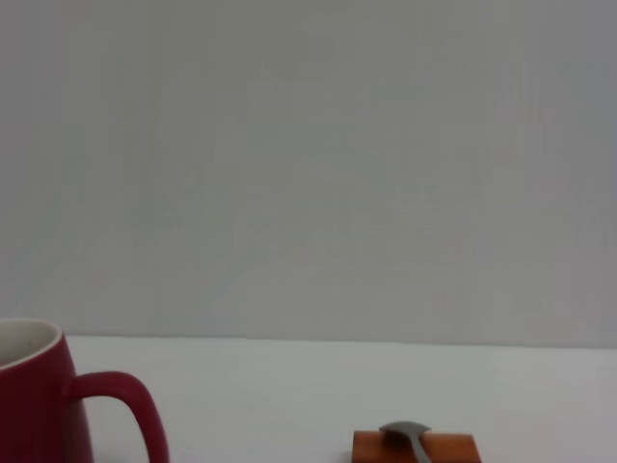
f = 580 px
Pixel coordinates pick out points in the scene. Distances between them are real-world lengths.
Please give distance of the point at (132, 313) from the point at (362, 67). No need to be exact. Answer in a sentence.
I'd say 280 millimetres.
is the point at (362, 67) further away than 950 millimetres from cam
(Y/N)
N
Quick one: depth of the point at (219, 126)? No need to be exact. Tell me briefly.
Close to 459 millimetres.
Say the depth of the point at (132, 313). No need to be exact. Tell me briefly.
503 millimetres or so.
Estimate the distance from the camera to the point at (277, 27). No need to be exact. Tell me briefly.
Maybe 438 millimetres.
how far away is the point at (6, 231) from the camera in this shot
No need to be exact. Tell me briefly.
497 millimetres.
What's the camera depth reading for the point at (511, 129)? No need to be exact. Tell me briefly.
Roughly 439 millimetres.
